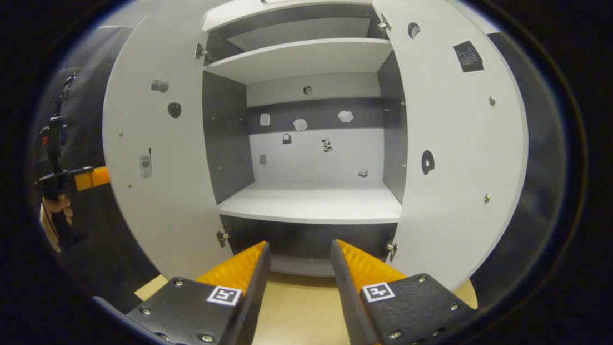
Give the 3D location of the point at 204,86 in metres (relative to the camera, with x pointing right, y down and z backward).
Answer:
(-0.264, -0.256, -0.361)

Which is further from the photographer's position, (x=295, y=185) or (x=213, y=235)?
(x=295, y=185)

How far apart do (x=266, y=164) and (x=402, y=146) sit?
45.9 centimetres

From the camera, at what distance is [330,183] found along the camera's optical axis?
0.607m

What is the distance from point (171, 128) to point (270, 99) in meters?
0.379

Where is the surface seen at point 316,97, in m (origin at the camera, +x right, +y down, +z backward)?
(0.035, -0.281, -0.544)

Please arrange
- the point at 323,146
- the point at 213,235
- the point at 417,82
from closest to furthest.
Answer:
the point at 417,82
the point at 213,235
the point at 323,146

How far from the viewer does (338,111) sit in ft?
1.793

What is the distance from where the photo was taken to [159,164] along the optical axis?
247mm

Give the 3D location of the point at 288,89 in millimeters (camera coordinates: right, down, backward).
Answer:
(-58, -320, -548)

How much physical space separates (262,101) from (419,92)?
510mm

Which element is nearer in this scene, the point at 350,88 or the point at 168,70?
the point at 168,70

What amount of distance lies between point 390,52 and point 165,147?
0.560m

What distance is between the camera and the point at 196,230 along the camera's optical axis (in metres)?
0.333

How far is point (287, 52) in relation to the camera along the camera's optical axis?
0.331m

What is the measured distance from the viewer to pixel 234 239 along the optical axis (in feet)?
1.542

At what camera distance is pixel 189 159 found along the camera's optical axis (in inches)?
12.86

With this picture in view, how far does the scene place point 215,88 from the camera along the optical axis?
0.404m

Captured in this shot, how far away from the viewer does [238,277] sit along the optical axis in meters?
0.084

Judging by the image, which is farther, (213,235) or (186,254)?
(213,235)

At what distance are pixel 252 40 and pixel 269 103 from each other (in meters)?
0.291

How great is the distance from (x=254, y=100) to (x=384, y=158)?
1.650 feet

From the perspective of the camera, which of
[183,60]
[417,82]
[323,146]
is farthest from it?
[323,146]
